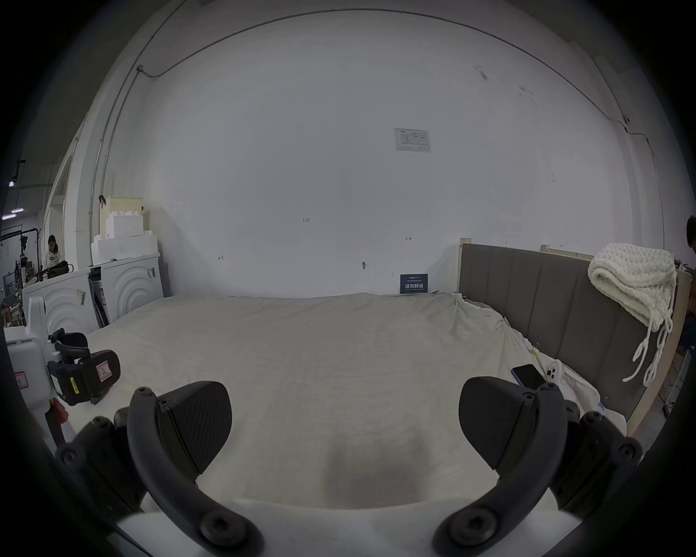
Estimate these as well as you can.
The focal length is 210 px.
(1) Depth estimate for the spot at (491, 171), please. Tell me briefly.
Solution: The distance from the camera to the spot at (491, 171) is 104.8 cm.
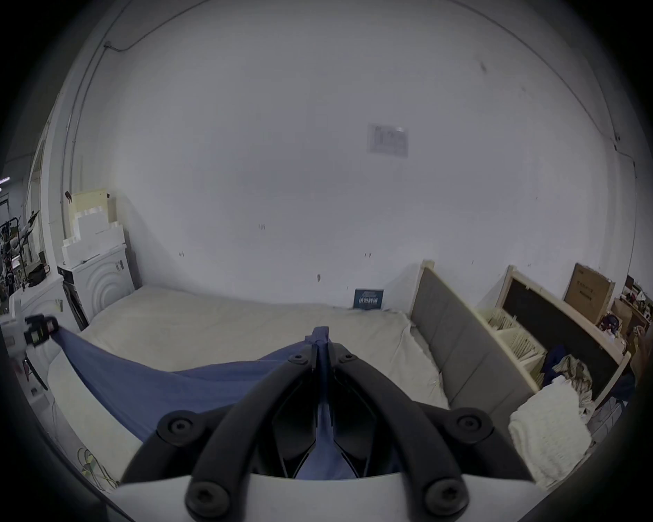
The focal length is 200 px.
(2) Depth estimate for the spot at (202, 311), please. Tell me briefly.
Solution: The distance from the camera to the spot at (202, 311) is 98.9 cm.
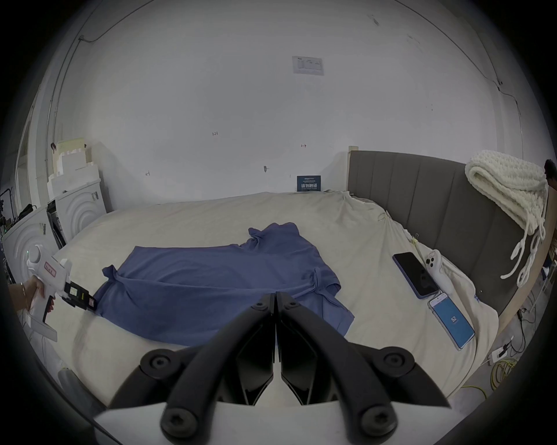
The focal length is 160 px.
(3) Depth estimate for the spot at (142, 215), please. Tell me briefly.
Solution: The distance from the camera to the spot at (142, 215) is 82.8 cm.
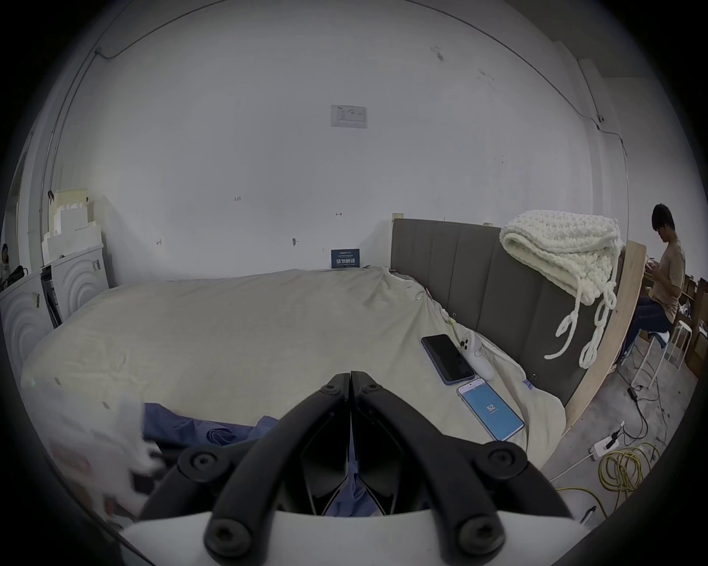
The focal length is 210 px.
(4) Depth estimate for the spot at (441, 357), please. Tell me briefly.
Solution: The distance from the camera to the spot at (441, 357) is 44.6 cm.
